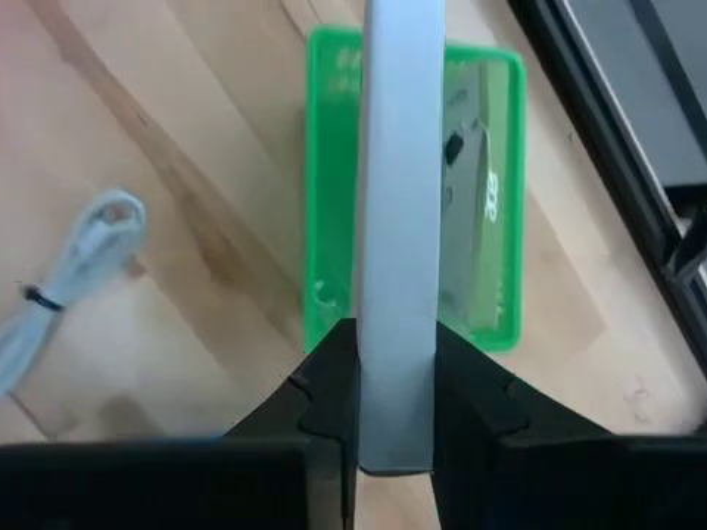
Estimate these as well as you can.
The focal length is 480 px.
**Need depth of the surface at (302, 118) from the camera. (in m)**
0.269 meters, roughly.

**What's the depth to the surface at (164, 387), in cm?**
The surface at (164, 387) sits about 25.2 centimeters away.

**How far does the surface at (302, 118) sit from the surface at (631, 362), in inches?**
About 11.0 inches.

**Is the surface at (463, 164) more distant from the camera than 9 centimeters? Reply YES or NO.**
YES.

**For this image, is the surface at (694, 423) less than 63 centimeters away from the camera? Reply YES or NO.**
YES.

